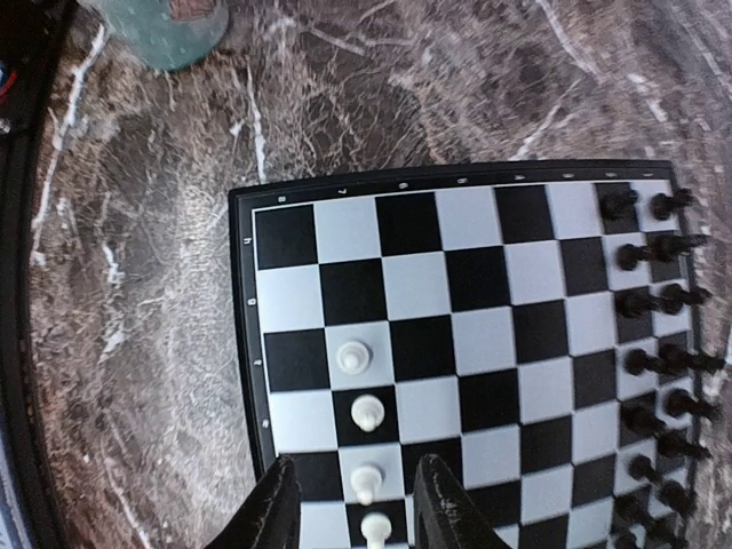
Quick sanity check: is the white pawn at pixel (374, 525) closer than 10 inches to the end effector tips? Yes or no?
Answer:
yes
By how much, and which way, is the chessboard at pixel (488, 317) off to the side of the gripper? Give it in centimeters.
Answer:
6.6 to the right
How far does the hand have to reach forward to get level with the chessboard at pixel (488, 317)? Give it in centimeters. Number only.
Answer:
10.0
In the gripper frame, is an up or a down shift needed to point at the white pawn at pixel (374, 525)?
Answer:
down
